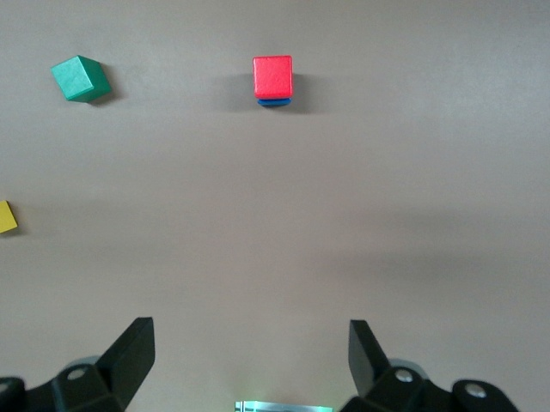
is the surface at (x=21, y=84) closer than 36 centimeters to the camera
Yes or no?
No.
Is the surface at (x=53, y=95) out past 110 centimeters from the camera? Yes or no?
No.
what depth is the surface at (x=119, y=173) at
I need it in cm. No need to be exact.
Looks like 55 centimeters.
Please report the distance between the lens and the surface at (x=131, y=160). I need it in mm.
Around 549 millimeters.
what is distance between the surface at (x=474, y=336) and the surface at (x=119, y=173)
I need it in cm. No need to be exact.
Roughly 69 centimeters in a straight line.
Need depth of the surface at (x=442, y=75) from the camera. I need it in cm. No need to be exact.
The camera is 50 centimeters from the surface at (x=442, y=75).
